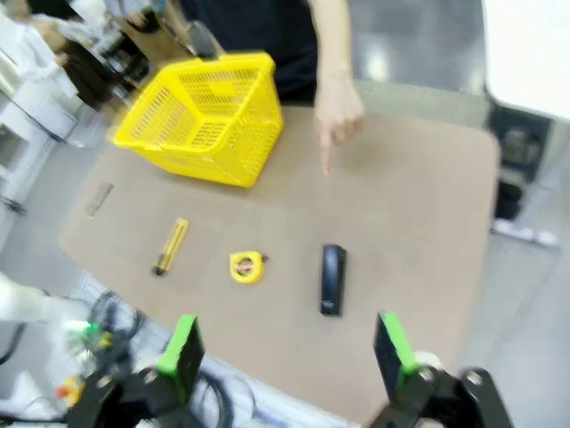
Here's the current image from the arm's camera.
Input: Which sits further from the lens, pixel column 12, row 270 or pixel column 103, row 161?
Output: That's pixel column 12, row 270.
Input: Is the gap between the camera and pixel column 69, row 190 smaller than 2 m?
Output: No.
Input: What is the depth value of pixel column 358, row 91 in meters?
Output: Close to 1.92 m.
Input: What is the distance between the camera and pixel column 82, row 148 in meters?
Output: Around 2.81 m.
